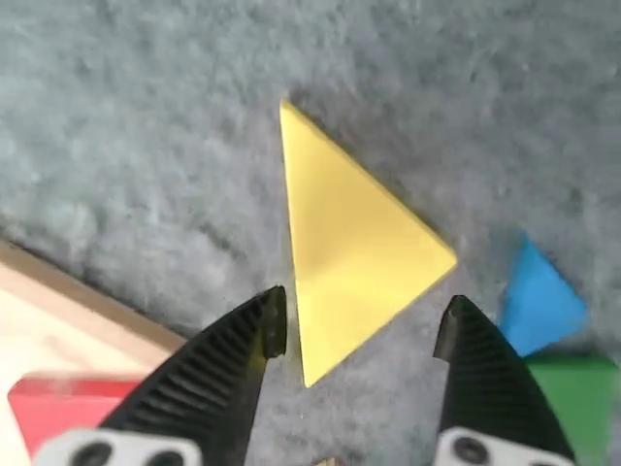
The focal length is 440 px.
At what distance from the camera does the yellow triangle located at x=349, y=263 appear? Approximately 5.4 inches.
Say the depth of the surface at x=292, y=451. About 6.9 inches.
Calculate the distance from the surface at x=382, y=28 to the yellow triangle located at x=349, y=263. Somewhere around 2.6 inches.
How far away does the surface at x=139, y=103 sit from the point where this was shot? Close to 4.8 inches.
